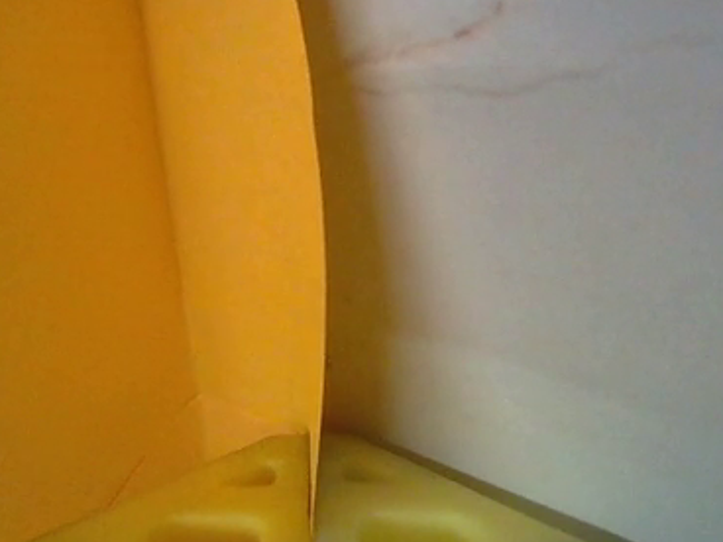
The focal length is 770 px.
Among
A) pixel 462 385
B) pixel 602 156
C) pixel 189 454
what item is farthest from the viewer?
pixel 189 454

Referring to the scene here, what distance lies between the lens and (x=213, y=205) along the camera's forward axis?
0.273ft

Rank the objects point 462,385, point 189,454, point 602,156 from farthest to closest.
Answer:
point 189,454, point 462,385, point 602,156

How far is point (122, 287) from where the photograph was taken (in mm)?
89

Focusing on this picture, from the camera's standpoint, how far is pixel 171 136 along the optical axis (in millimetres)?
83

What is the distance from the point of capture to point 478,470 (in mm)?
81

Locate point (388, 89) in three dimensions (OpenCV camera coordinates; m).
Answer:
(0.002, -0.015, 0.064)

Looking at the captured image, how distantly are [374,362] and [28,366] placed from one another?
0.124 ft

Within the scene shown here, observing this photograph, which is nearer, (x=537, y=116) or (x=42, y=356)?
(x=537, y=116)

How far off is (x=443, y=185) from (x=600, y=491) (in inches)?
1.20

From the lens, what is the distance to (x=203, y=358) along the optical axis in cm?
9.8

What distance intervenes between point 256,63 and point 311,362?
0.033m

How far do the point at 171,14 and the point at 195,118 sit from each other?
1.1 centimetres

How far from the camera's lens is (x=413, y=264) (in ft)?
0.237

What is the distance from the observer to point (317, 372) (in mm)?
86

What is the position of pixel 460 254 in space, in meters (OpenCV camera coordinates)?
(0.008, -0.002, 0.068)

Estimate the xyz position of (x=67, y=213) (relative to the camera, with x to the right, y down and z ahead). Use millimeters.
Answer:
(-32, -6, 81)

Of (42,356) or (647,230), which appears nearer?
(647,230)

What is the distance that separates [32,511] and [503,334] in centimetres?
5.8

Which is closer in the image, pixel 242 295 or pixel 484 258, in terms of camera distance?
pixel 484 258

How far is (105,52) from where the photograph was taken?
7.6 centimetres

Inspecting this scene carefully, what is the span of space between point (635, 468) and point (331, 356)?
3.4 centimetres

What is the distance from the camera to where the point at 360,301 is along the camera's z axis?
8.0cm
